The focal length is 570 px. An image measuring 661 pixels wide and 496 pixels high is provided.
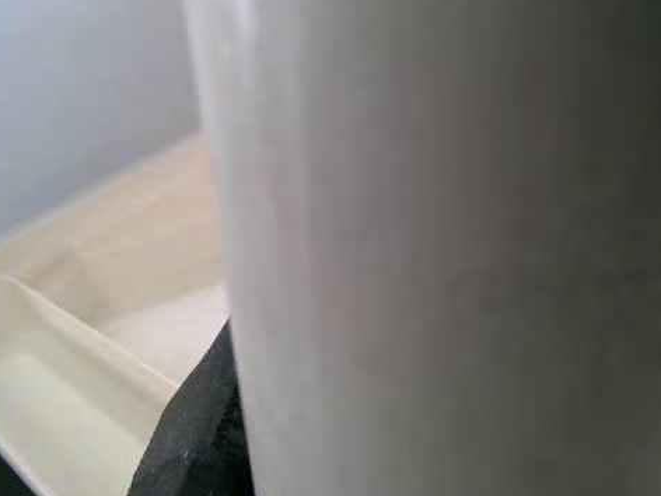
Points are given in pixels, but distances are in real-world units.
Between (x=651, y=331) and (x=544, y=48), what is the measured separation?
2.8cm

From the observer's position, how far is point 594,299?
1.93 inches

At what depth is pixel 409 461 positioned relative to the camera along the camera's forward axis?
0.058m

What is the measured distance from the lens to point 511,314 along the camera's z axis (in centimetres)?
5.0

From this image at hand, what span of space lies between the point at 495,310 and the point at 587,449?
0.064 feet

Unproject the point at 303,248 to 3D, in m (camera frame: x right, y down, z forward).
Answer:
(-0.002, 0.000, 0.053)

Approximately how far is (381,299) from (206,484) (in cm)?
2.8

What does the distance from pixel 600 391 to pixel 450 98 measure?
3.2cm

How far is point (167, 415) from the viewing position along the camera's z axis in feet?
0.229

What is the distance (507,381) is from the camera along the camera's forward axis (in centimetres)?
5.3

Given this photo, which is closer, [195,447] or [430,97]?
[430,97]

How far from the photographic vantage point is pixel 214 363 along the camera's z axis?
7.3cm

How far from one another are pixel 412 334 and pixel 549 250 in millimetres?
14

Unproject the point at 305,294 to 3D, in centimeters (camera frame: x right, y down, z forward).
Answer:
(-0.2, 0.4, 5.4)

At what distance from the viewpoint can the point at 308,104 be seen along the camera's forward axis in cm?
4.7

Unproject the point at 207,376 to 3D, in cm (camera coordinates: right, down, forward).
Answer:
(-1.5, 1.6, 7.1)

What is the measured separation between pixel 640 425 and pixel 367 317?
1.19 inches

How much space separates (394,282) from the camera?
0.164ft

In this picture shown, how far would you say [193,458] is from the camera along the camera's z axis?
62mm
